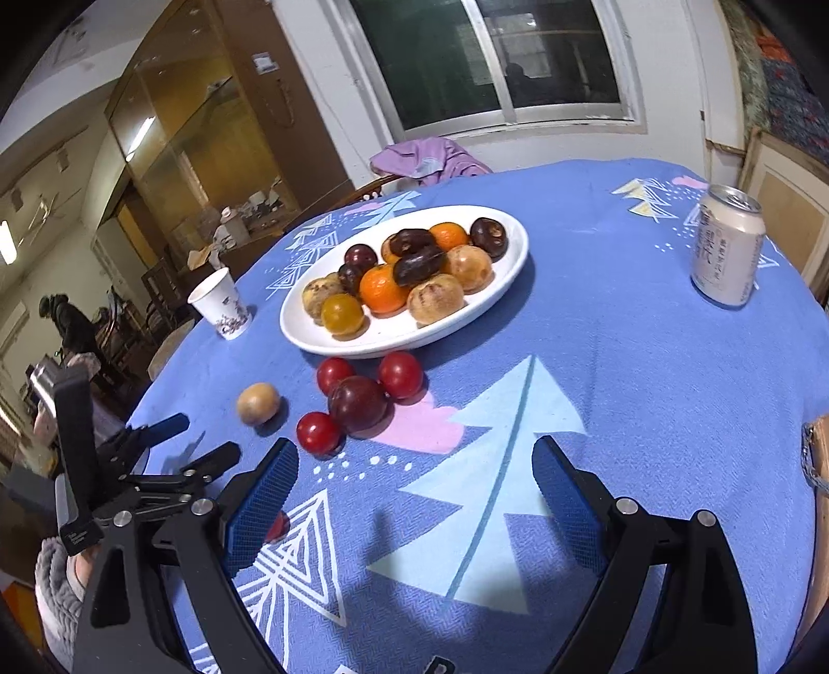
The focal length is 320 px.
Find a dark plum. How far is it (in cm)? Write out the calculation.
Pixel: (358, 403)
Edge pixels: (337, 422), (380, 384)
Apparent size = √((380 − 337)² + (422 − 384)²) = 57 px
Real size ≈ 3.8 cm
Distance = focal length × real size / apparent size = 320 × 3.8 / 57 = 21.3 cm
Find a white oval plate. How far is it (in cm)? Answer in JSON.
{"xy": [498, 291], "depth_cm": 21.7}
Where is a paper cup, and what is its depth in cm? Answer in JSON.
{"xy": [223, 305], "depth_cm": 36.4}
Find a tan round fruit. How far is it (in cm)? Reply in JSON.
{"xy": [258, 403], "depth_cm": 23.2}
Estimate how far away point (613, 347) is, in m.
0.193
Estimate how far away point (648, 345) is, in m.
0.183
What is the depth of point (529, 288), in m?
0.265
